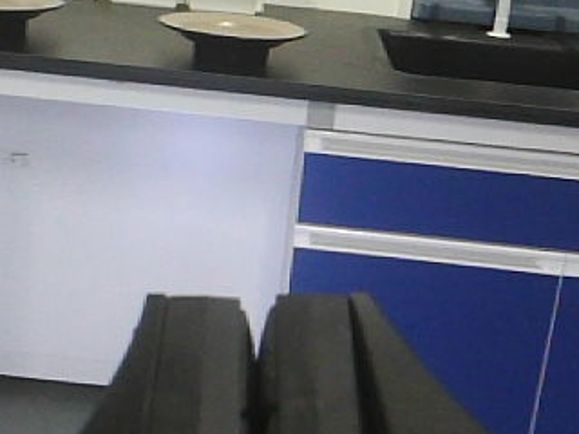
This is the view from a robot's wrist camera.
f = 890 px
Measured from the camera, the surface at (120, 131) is 5 feet away.
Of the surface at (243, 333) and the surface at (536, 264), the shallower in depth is the surface at (243, 333).
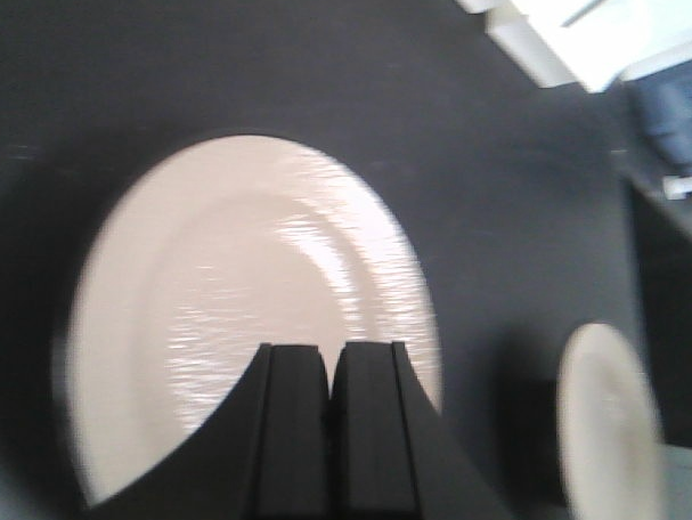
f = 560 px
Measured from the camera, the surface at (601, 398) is 2 feet away.
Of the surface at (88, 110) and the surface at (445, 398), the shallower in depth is the surface at (88, 110).
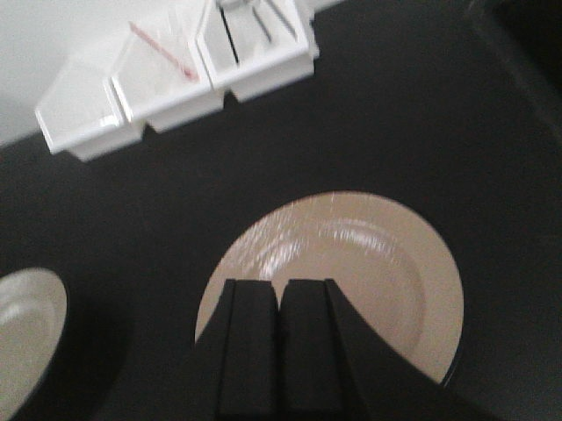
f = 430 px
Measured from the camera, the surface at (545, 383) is 1 foot away.
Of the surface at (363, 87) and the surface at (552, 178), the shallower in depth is the surface at (552, 178).
